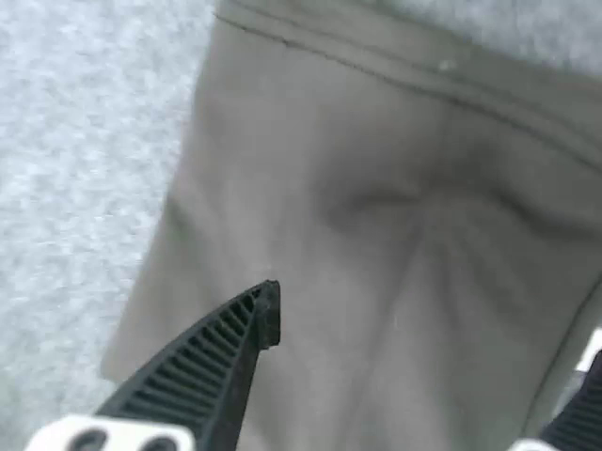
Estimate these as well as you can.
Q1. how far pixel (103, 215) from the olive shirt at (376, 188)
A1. About 129 millimetres

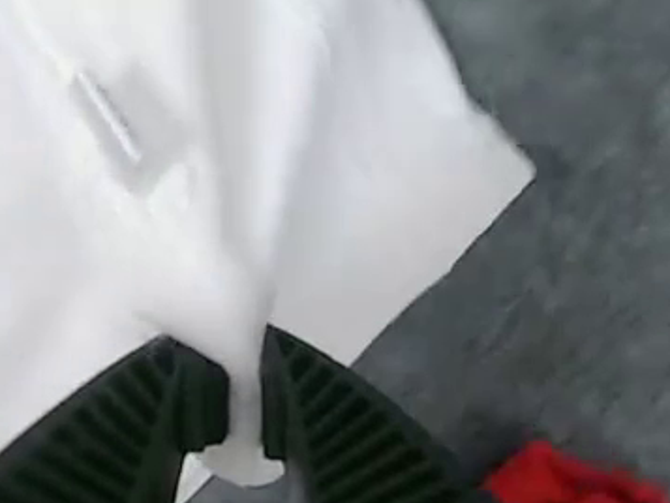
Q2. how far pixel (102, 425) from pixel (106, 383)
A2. About 9 millimetres

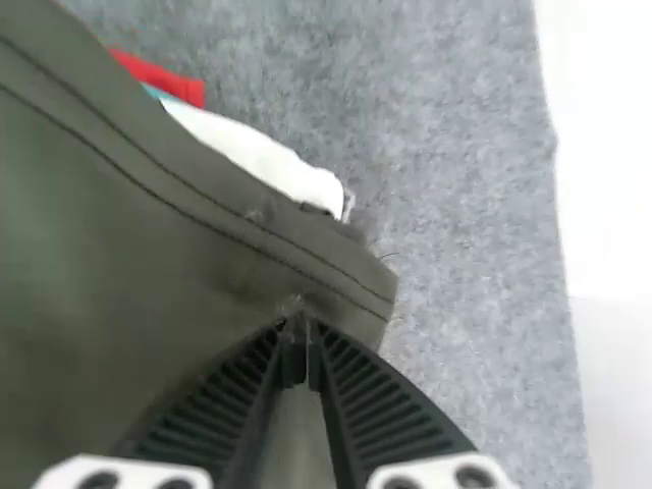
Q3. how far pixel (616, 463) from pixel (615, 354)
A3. About 75 millimetres

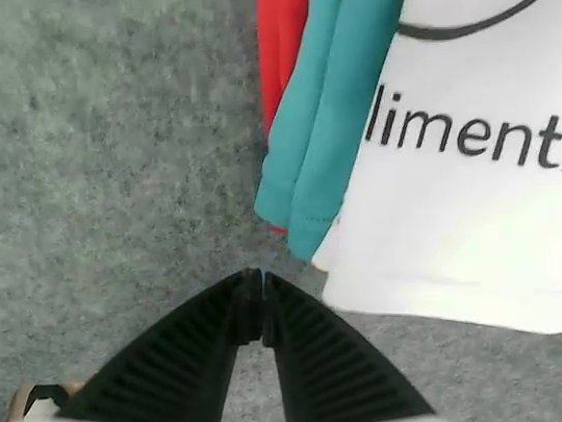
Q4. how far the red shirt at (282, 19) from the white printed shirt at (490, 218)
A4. About 106 millimetres

